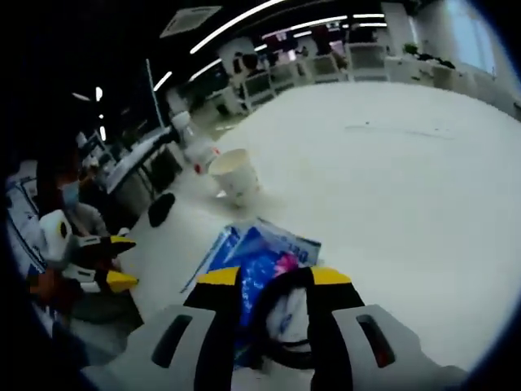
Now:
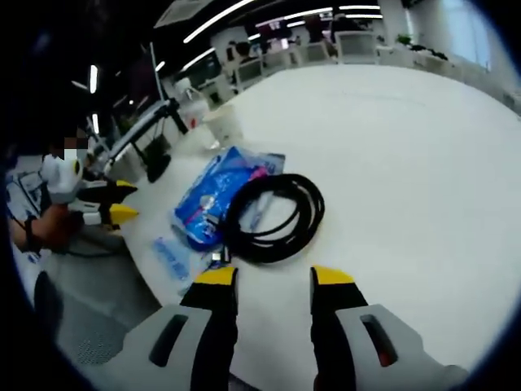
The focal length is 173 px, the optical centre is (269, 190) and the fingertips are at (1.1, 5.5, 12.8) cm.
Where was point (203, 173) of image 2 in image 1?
[216, 247]
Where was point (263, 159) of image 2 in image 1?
[291, 242]
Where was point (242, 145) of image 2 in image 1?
[260, 209]
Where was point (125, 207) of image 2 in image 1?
[123, 275]
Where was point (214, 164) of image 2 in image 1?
[229, 240]
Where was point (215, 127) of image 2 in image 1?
[224, 182]
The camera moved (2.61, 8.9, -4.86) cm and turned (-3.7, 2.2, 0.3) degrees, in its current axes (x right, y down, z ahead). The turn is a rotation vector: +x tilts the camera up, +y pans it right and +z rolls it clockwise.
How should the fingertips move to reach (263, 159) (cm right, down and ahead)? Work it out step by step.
Match in image 1: (291, 242)
Lens distortion: small
Without the rotation = (291, 242) rotated by (3.7, -2.2, -0.3) degrees = (284, 230)
Shift in y = 230 − 159 = 71 px
Pixels from centre = 230 − 190 = 40 px
Depth = (focal length × move down − pixels from centre × move ahead) ÷ shift = (173 × 8.9 − 40 × (-4.86)) ÷ 71 = (1539.7 − (-194.4)) ÷ 71 = 1734.1 ÷ 71 = 24.4 cm
Right of the camera = (x − centre x) × depth ÷ focal length = (263 − 269) × 24.4 ÷ 173 = -0.8 cm
Down from the camera = (y − centre y) × depth ÷ focal length = (159 − 190) × 24.4 ÷ 173 = -4.4 cm
From the fingertips = (right, down, depth) − fingertips = (-0.8, -4.4, 24.4) − (1.1, 5.5, 12.8) = (-1.9, -9.9, 11.6) cm
Would closing now pinch that exact spot? no
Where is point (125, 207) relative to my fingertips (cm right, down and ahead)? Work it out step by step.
Match in image 1: (123, 275)
Lens distortion: too large to triangulate
Estimated depth ≈ 19.8 cm
Right of the camera ≈ -22.1 cm
Down from the camera ≈ 2.6 cm
From the fingertips = (right, down, depth) − fingertips = (-22.1, 2.6, 19.8) − (1.1, 5.5, 12.8) = (-23.2, -2.9, 7.0) cm
Would closing now pinch that exact spot? no
